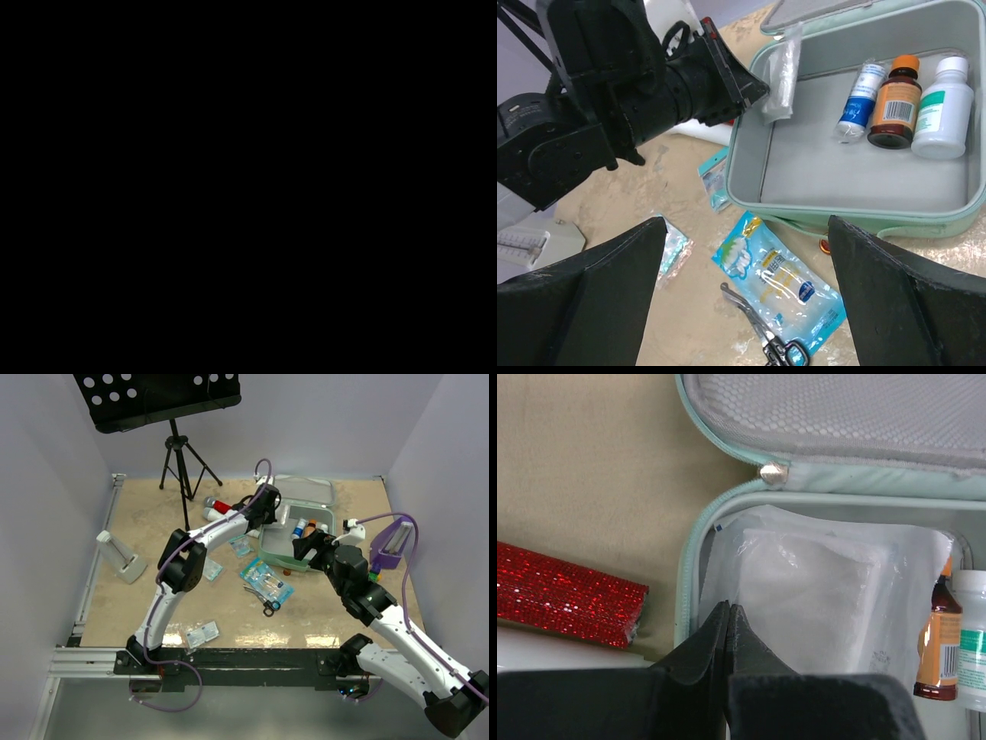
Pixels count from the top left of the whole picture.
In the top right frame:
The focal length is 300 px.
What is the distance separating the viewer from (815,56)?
392 mm

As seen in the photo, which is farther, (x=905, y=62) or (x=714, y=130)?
(x=714, y=130)

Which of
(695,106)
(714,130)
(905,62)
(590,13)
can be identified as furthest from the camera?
(714,130)

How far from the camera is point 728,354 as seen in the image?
37.6 centimetres

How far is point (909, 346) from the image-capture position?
7.5 centimetres

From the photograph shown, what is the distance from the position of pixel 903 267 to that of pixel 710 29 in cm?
27.8

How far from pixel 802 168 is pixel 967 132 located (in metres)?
0.182

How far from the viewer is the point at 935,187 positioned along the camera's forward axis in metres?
0.306

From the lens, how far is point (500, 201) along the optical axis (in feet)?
0.670

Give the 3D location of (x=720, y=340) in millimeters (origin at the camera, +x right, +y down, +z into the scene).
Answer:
(-35, 199, 388)

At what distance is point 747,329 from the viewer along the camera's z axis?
373 millimetres

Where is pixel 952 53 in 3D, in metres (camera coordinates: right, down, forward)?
(0.231, -0.152, 0.336)

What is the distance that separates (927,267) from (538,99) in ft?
0.885

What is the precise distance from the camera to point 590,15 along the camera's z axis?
0.196 metres

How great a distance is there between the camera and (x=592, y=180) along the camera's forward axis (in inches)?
26.43

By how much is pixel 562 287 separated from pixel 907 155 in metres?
0.347

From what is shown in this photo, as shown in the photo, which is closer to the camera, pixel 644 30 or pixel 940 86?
pixel 644 30
